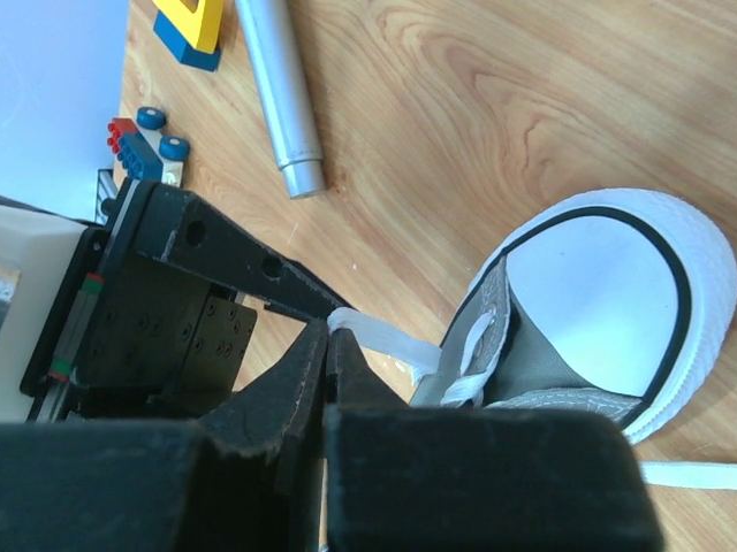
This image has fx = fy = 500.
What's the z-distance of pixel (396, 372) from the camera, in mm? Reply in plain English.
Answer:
The estimated depth of pixel (396, 372) from the camera is 311 mm.
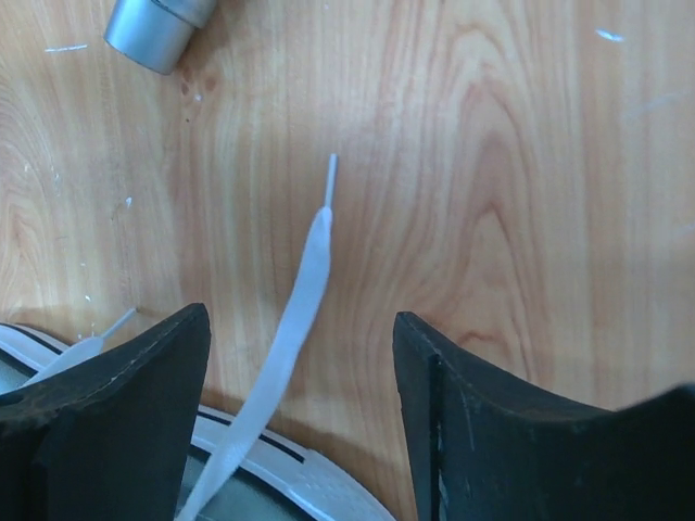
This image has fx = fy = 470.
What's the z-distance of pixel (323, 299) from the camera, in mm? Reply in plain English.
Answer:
The estimated depth of pixel (323, 299) from the camera is 166 mm.
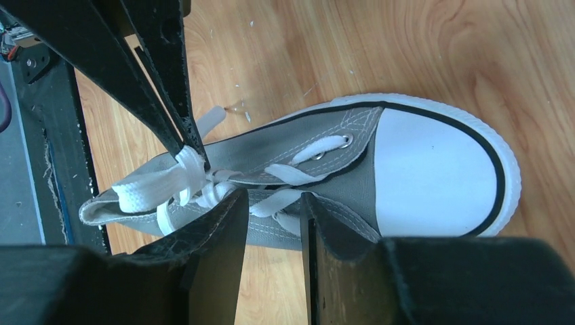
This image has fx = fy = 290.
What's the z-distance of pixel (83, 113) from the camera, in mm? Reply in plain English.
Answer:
The estimated depth of pixel (83, 113) from the camera is 335 mm.
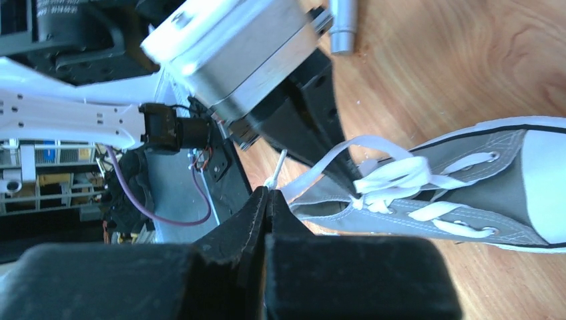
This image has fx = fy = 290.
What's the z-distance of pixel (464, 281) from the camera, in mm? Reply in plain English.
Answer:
The estimated depth of pixel (464, 281) from the camera is 242 mm.
